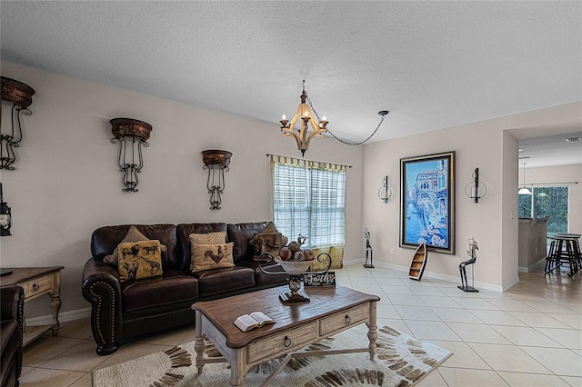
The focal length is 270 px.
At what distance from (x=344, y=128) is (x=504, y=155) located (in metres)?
2.44

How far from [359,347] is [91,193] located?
3263mm

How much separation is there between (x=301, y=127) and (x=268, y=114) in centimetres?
151

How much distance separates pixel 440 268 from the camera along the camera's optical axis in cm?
469

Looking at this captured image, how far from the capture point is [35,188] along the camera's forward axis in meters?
2.76

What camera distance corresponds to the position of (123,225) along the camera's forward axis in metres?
3.04

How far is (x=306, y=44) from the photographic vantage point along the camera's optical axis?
7.51 ft

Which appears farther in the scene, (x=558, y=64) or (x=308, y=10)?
(x=558, y=64)

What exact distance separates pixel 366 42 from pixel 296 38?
0.59 m

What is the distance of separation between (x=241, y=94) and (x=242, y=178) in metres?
1.32

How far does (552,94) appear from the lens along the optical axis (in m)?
3.22

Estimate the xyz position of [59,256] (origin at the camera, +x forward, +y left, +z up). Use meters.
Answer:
(2.85, 2.46, -0.67)

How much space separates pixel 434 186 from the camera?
15.6ft

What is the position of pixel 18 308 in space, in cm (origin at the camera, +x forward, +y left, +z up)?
(183, 186, -79)

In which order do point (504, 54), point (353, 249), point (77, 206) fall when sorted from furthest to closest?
point (353, 249) > point (77, 206) > point (504, 54)

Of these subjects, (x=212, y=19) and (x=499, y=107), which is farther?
(x=499, y=107)

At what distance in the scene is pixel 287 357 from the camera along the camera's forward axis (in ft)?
6.66

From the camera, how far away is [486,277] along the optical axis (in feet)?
13.6

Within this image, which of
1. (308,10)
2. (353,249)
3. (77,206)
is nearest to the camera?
(308,10)

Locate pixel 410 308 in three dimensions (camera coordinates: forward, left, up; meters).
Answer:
(3.38, -1.51, -1.45)

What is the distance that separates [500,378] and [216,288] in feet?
8.35

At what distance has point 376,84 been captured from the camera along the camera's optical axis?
9.99 ft
